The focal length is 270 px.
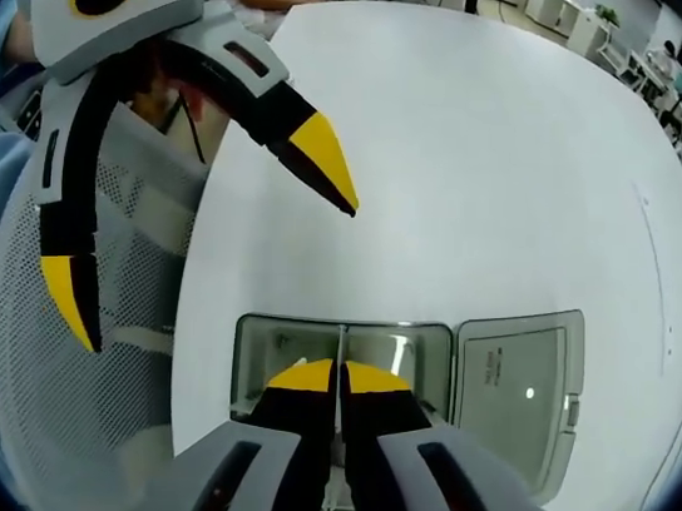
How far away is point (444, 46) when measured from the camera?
28.2 centimetres

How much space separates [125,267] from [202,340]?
9.6 cm

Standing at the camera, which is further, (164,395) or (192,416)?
(164,395)

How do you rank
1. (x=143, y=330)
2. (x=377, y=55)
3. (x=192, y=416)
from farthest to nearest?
(x=377, y=55) > (x=143, y=330) > (x=192, y=416)

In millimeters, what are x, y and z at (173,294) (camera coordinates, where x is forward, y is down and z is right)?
(209, 38, -155)

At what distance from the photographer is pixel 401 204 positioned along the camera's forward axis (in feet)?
0.65

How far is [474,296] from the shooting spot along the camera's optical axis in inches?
6.79

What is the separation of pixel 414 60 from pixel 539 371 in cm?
36.1

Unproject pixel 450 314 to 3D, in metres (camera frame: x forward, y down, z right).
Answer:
(0.170, 0.042, 0.076)

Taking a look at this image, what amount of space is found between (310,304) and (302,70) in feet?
0.92

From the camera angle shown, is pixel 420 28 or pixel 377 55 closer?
pixel 377 55

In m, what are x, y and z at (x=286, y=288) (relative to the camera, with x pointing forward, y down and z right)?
(0.184, 0.024, -0.038)

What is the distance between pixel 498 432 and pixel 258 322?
163 mm

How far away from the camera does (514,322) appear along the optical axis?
0.438ft

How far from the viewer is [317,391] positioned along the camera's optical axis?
0.262ft

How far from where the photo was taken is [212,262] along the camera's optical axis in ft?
0.64

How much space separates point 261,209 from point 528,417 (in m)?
0.26

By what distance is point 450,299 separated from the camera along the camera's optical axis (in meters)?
0.17

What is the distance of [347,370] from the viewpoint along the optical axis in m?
0.10

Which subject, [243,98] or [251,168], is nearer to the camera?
[243,98]

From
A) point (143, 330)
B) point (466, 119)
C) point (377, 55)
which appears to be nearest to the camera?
point (143, 330)

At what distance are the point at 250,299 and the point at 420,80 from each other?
0.29 meters

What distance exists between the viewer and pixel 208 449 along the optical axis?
0.05 metres
